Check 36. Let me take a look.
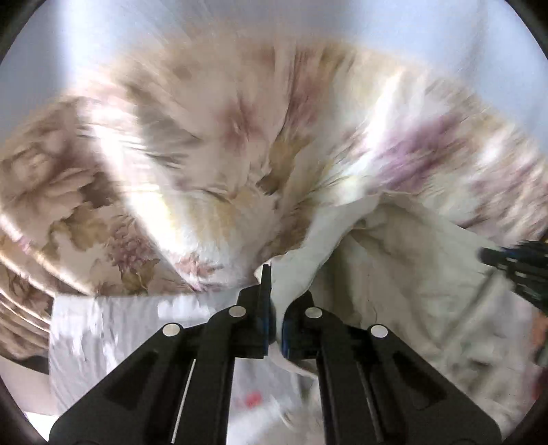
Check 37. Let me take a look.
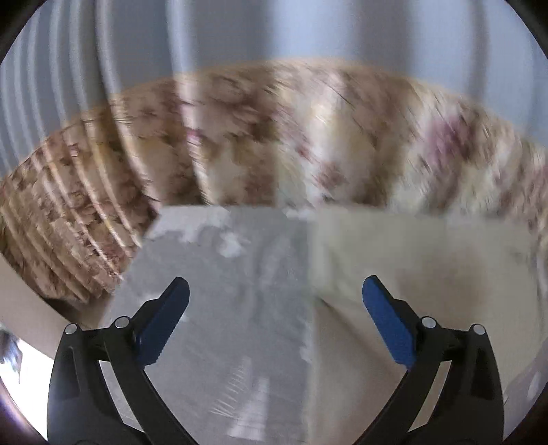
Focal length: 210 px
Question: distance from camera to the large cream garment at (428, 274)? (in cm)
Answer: 24.6 cm

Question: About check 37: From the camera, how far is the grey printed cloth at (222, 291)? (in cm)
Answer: 25.6 cm

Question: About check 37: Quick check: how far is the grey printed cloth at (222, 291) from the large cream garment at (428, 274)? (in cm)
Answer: 29.5 cm

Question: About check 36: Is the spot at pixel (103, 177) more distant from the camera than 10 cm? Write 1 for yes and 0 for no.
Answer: 1

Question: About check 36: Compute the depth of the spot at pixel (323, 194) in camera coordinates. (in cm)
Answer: 29.3 cm

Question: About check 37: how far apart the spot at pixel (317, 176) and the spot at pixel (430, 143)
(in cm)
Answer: 25.1 cm

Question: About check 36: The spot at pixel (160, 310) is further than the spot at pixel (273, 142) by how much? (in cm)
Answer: 6.2 cm

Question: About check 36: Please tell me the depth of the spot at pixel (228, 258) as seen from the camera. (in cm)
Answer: 19.6 cm

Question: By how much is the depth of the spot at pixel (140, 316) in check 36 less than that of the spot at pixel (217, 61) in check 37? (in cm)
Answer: 4.1 cm

